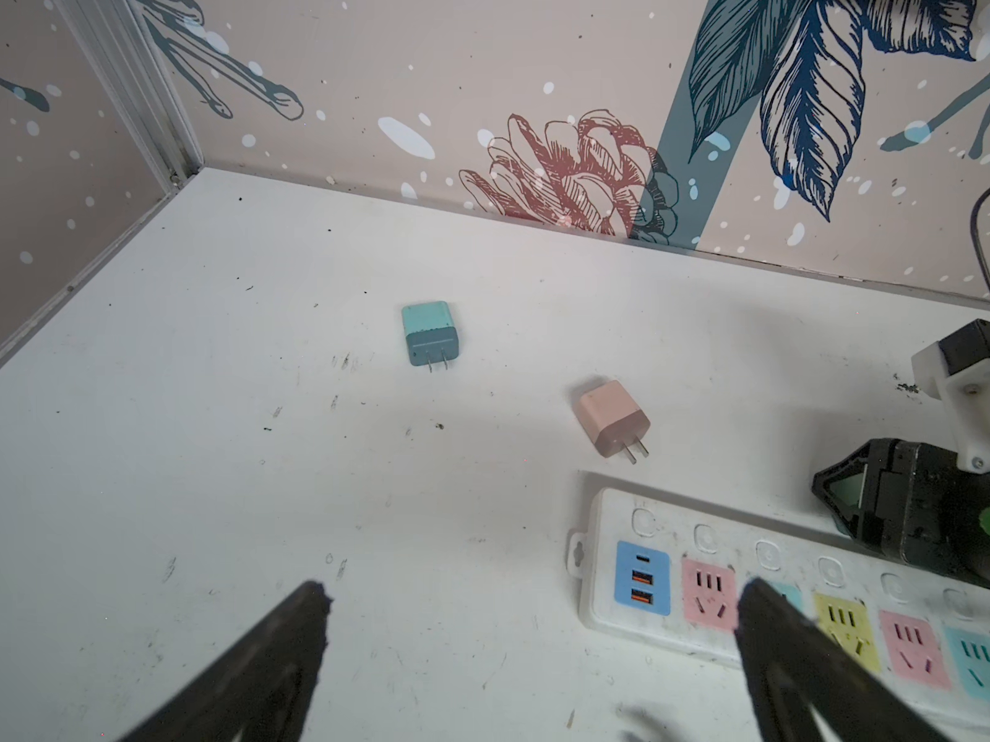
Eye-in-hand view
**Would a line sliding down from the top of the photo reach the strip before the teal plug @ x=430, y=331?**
no

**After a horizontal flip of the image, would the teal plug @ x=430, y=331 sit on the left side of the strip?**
no

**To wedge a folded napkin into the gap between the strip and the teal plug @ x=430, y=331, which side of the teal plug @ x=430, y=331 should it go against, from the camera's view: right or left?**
right

